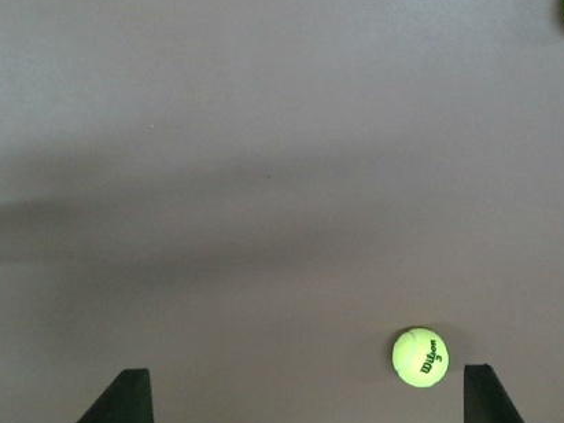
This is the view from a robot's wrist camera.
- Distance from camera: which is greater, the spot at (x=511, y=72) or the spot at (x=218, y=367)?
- The spot at (x=218, y=367).
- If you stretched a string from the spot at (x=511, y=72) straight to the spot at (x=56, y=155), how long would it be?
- About 55.7 centimeters.
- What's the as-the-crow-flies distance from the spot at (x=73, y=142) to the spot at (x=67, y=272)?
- About 17.4 centimeters.
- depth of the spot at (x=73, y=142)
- About 68.0 centimeters.
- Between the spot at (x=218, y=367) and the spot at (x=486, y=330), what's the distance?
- About 35.6 centimeters.
